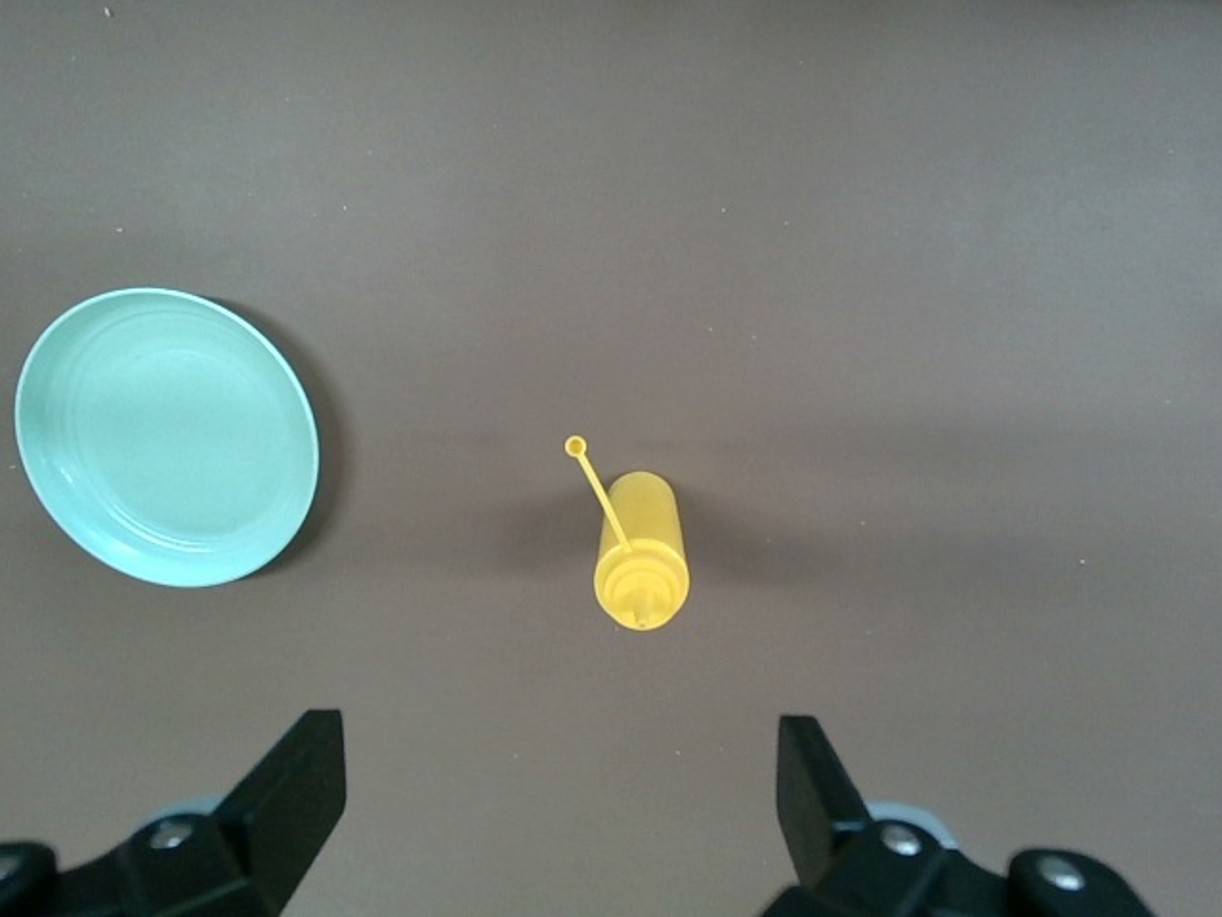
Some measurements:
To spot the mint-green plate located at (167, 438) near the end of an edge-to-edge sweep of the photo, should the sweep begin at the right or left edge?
Right.
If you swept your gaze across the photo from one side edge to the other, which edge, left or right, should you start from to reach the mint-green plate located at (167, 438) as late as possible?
Right.
